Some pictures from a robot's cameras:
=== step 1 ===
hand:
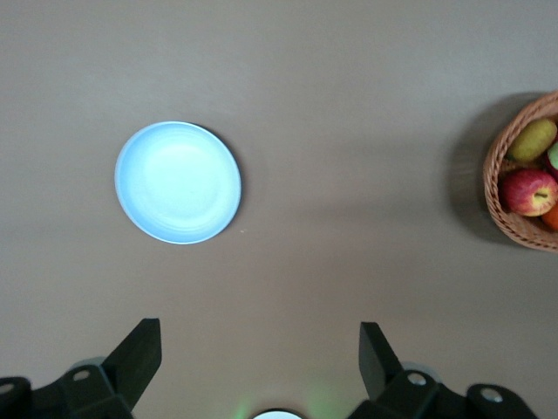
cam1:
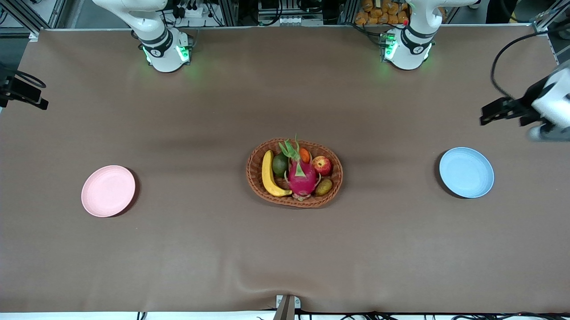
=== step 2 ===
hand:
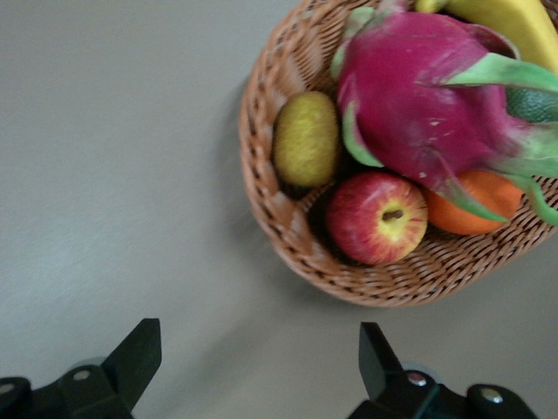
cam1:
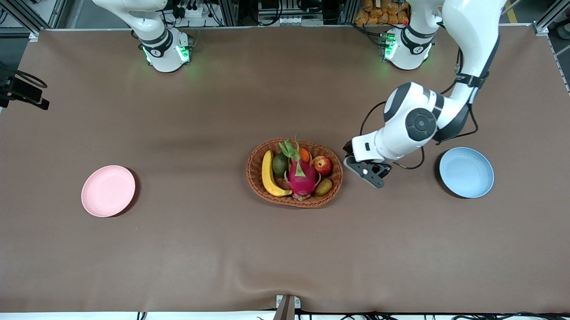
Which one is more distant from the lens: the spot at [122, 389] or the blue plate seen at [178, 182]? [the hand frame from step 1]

The blue plate seen at [178, 182].

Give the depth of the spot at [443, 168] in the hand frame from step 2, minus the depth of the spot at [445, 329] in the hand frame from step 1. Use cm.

-42 centimeters.

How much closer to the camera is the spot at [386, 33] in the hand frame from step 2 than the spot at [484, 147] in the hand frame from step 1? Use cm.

33 centimeters.

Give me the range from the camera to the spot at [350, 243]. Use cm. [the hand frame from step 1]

59 centimeters.

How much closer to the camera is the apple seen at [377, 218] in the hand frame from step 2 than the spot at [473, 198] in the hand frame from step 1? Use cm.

33 centimeters.

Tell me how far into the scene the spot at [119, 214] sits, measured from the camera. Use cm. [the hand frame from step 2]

28 centimeters.

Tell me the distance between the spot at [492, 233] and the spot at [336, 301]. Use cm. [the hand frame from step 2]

15 centimeters.

